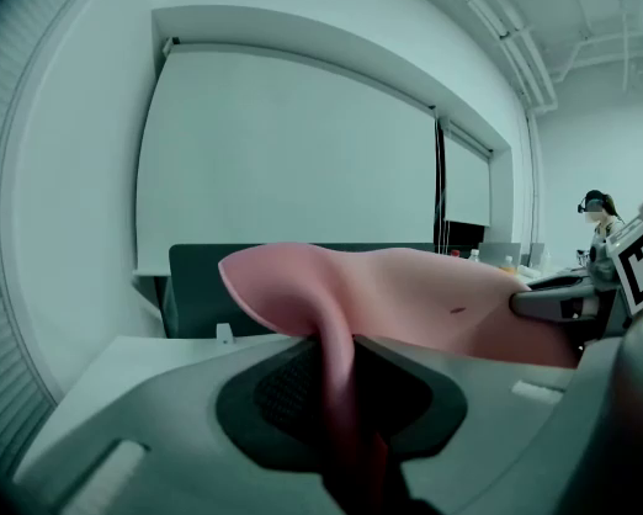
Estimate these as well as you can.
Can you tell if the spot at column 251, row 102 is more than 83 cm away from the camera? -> no
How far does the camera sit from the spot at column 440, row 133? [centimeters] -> 85.6 cm
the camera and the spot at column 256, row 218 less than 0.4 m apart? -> no
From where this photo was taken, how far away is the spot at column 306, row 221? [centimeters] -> 63.4 cm
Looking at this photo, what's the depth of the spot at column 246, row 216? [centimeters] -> 56.6 cm
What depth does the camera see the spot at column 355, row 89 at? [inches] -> 22.9 in
